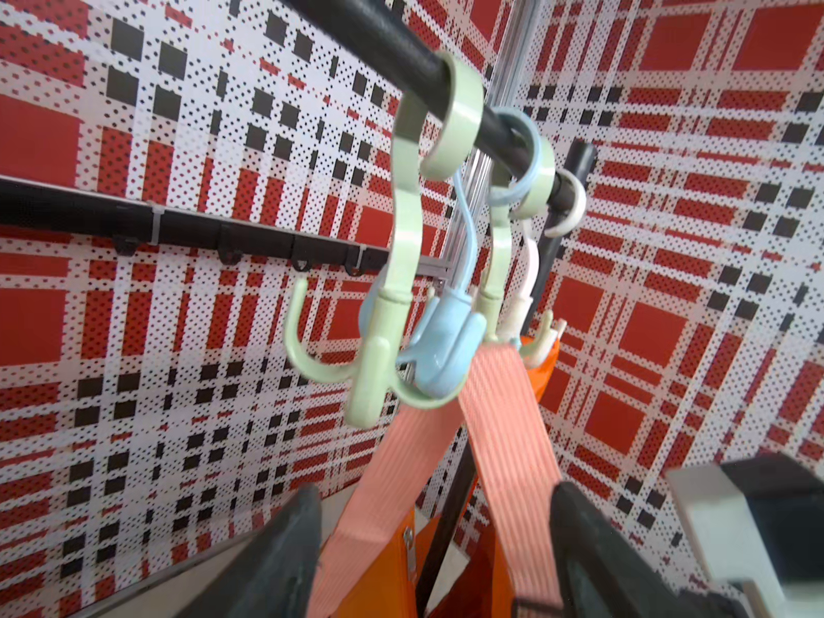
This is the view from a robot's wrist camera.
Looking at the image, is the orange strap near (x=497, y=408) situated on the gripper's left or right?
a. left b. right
b

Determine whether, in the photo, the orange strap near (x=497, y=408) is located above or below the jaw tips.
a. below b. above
b

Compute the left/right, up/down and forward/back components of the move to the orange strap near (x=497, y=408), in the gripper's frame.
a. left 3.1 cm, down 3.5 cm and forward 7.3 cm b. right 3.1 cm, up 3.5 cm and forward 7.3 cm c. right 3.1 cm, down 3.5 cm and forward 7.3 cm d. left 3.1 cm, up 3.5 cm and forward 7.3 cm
c

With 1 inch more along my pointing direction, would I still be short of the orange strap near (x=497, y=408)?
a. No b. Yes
b

